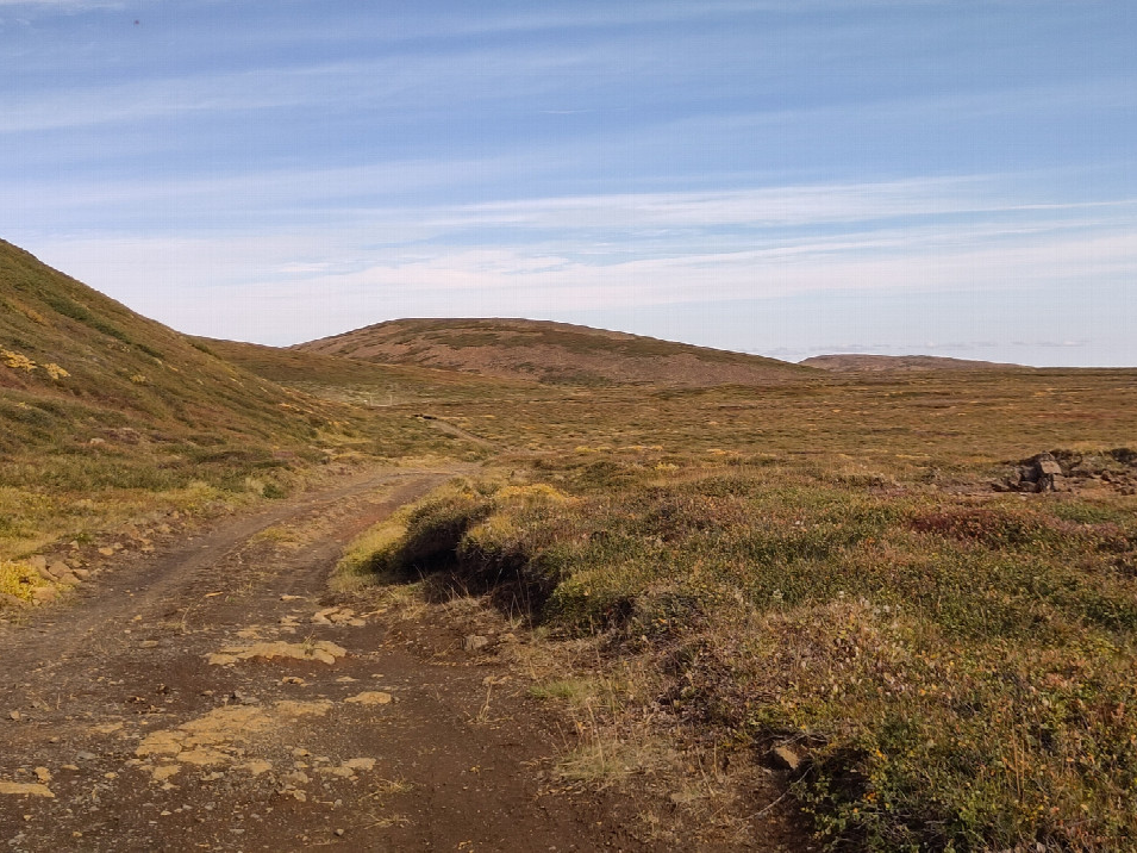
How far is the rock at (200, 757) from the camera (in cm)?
721.5
